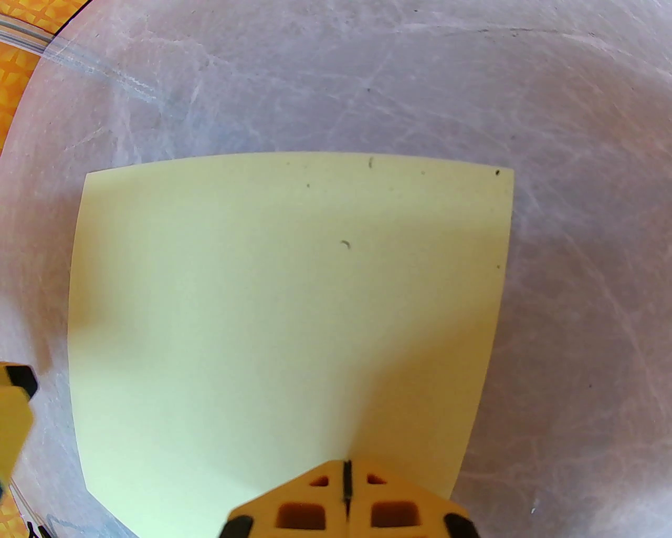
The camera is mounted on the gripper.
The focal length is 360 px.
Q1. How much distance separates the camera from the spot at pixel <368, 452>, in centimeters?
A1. I'd say 9.1 cm.

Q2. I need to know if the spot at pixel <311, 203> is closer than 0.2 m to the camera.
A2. Yes

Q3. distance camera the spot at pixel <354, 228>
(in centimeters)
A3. 9.4 cm or so.

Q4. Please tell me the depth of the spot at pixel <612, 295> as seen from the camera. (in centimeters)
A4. That's 7.0 cm.

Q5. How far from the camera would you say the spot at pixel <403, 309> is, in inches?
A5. It's 3.5 in away.

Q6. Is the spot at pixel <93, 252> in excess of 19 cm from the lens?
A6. No

